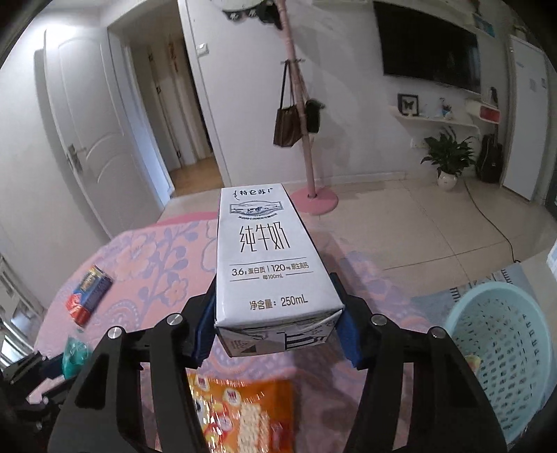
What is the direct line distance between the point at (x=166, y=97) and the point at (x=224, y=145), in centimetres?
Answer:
~190.5 centimetres
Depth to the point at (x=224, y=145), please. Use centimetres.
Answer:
~158.8 centimetres
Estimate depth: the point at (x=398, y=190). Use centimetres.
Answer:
~153.9 centimetres
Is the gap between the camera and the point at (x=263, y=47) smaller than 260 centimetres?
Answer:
Yes
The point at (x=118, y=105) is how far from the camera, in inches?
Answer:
~49.9 inches
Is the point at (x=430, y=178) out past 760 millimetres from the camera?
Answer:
Yes
